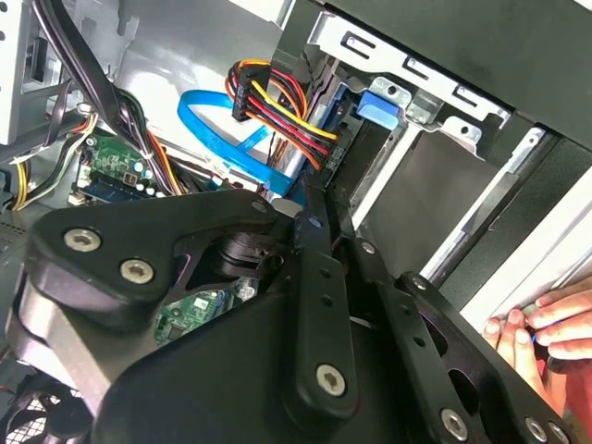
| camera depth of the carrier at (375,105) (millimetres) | 147 |
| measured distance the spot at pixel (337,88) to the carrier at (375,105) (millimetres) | 23 |
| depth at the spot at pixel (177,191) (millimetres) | 266 |
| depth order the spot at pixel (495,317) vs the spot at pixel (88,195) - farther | spot at pixel (495,317) |
